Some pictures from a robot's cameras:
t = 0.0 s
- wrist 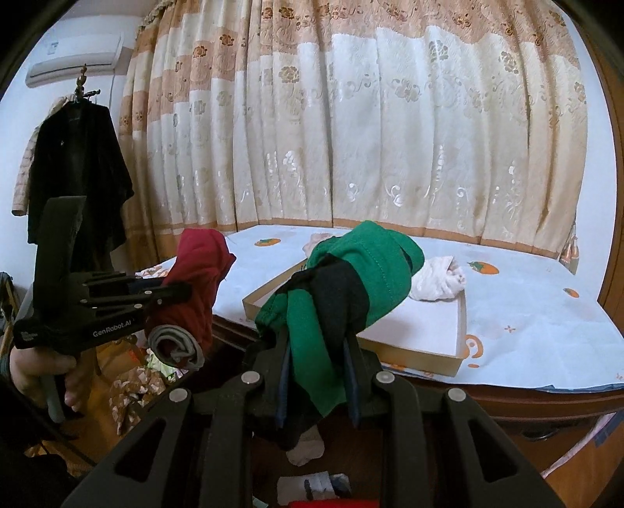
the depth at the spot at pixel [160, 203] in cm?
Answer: Somewhere near 120 cm.
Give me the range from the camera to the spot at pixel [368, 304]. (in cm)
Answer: Close to 11 cm.
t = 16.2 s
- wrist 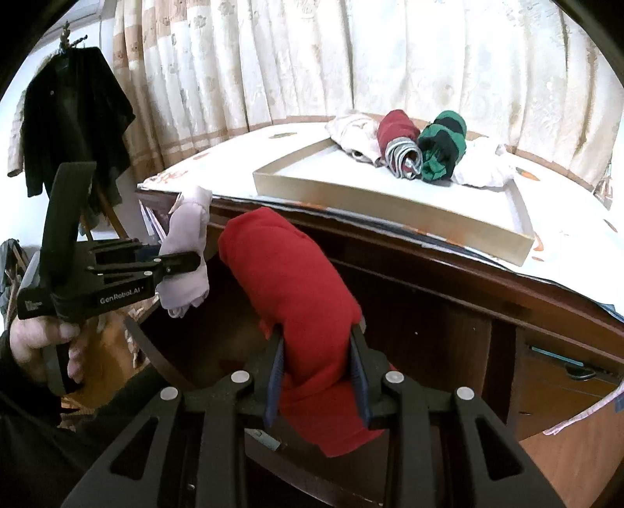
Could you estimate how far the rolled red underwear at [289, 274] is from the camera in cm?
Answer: 12 cm or so.
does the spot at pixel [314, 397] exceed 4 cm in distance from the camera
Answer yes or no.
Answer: yes
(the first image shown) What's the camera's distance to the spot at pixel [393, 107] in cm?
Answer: Roughly 56 cm.
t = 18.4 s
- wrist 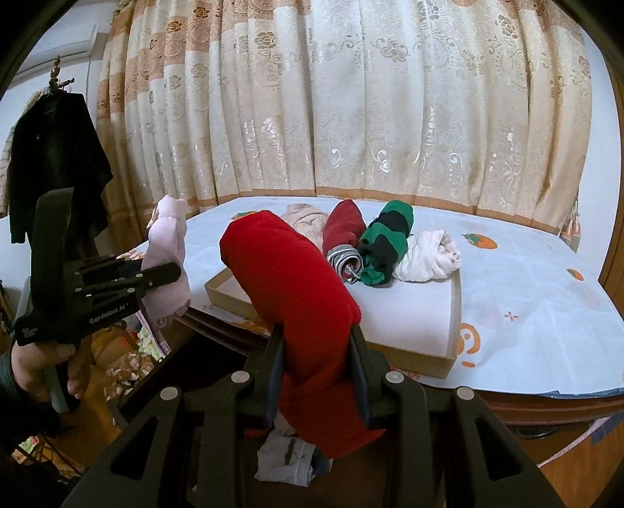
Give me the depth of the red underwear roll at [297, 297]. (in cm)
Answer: Close to 11 cm.
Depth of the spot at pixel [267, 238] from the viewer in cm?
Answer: The camera is 12 cm from the spot at pixel [267, 238].
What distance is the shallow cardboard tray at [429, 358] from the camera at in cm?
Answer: Roughly 18 cm.
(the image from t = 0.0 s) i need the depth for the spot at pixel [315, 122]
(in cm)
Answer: Depth: 68 cm.
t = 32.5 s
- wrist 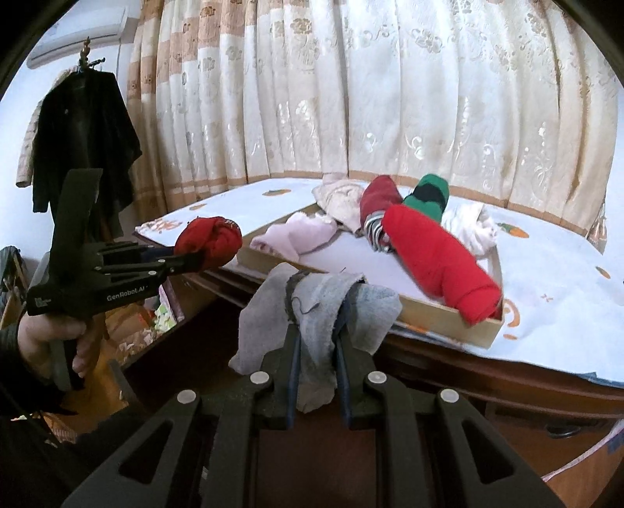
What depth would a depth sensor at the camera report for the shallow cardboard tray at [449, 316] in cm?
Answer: Somewhere near 16 cm.
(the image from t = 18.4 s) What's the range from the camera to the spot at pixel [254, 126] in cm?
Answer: Roughly 70 cm from the viewpoint.
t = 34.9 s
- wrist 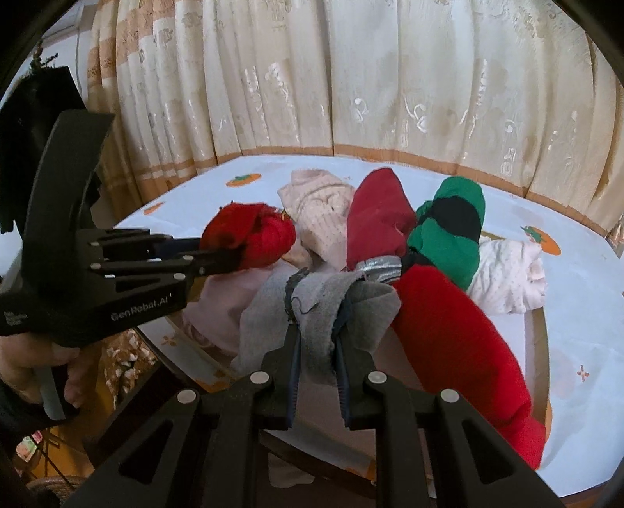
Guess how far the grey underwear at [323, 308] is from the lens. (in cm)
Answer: Roughly 11 cm from the viewpoint.
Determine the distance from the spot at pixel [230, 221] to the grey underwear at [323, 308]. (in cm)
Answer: Looks like 10 cm.
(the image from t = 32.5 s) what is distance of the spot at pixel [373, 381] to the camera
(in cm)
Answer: Somewhere near 7 cm.
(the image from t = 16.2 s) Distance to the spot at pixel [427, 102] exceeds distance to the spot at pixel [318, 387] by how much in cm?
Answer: 40 cm farther.
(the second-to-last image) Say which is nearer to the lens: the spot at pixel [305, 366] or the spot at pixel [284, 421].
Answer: The spot at pixel [284, 421] is closer.
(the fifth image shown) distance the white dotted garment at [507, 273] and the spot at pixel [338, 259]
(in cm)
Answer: Just about 15 cm.
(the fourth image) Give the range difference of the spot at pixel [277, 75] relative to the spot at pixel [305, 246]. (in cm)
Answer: About 32 cm further away.
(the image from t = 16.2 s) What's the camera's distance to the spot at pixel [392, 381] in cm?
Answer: That's 7 cm.
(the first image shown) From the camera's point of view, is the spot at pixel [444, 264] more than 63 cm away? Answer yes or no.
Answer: no
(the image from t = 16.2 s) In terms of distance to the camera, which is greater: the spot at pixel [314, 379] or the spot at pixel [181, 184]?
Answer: I think the spot at pixel [181, 184].
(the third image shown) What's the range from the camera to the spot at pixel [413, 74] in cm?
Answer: 45 cm or so.
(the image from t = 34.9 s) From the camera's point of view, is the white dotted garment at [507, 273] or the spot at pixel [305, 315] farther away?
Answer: the white dotted garment at [507, 273]
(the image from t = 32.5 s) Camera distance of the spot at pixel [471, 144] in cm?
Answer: I'd say 48 cm.
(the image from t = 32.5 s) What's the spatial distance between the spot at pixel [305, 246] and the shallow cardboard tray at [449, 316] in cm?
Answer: Roughly 19 cm.
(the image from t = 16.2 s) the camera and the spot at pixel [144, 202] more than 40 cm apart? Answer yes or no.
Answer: yes
